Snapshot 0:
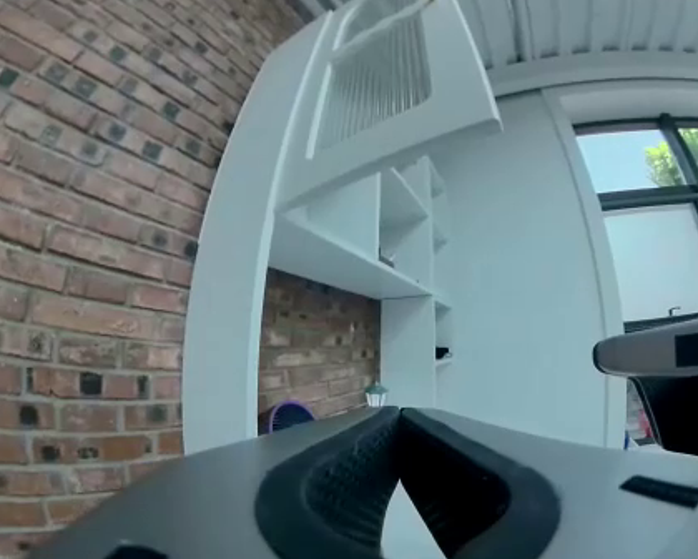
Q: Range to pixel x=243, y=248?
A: 36.5 centimeters.
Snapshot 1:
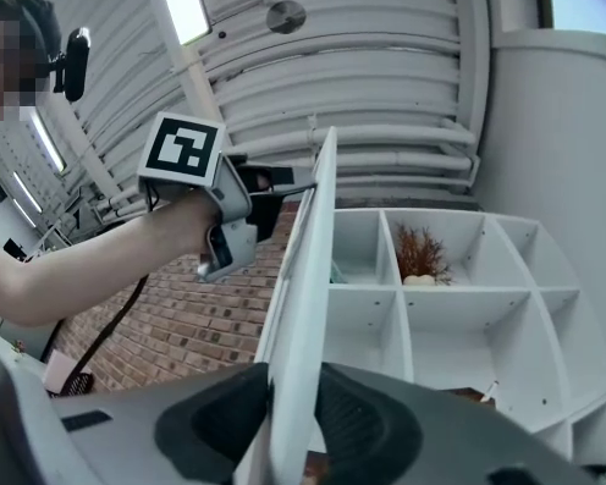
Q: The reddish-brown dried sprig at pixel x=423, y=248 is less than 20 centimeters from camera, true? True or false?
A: False.
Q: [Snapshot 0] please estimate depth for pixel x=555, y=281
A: 95.3 centimeters.
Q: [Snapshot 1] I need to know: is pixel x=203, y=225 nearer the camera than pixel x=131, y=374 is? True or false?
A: True.
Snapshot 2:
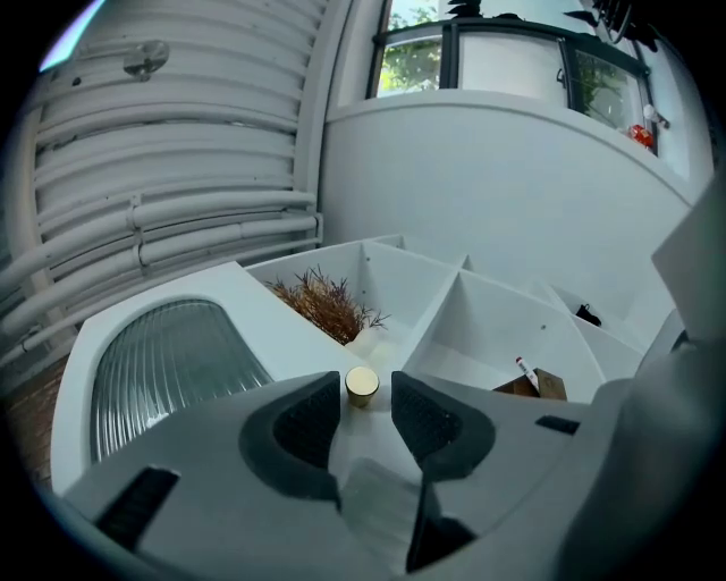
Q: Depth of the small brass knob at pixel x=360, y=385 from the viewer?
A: 9.6 centimeters.
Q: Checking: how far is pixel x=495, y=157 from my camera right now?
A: 54.4 centimeters.
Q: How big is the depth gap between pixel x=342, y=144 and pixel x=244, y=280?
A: 76.5 centimeters.
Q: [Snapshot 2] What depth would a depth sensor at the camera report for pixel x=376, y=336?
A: 26.4 centimeters.
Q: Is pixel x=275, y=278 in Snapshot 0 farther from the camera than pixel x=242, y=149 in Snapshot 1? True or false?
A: False.
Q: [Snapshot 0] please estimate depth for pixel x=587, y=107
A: 105.6 centimeters.
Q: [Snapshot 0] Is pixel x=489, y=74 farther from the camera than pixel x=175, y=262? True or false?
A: True.
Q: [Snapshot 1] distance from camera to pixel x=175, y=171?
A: 12.4 centimeters.
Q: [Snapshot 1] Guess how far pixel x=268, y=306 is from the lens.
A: 74.6 centimeters.
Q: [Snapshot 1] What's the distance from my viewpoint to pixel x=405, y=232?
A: 55.8 centimeters.
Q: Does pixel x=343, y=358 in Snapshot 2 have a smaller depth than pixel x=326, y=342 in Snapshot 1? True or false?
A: True.
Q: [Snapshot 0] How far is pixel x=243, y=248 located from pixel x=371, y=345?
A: 83.1 centimeters.
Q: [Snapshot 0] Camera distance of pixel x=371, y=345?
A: 108.4 centimeters.
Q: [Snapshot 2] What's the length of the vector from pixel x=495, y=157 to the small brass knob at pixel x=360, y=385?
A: 97.3 centimeters.
